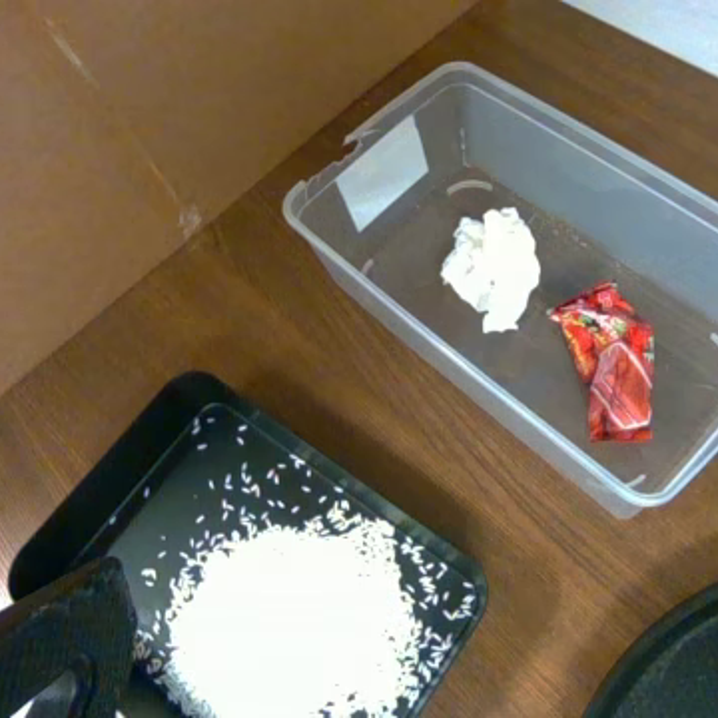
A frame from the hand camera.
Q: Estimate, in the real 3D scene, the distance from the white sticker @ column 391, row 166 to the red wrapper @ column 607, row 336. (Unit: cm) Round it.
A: Approximately 21 cm.
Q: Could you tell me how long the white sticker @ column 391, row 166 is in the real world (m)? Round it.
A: Approximately 0.08 m.
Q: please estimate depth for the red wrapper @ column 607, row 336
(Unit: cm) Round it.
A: Approximately 45 cm.
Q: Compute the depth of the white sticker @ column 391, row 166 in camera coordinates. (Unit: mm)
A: Approximately 501 mm.
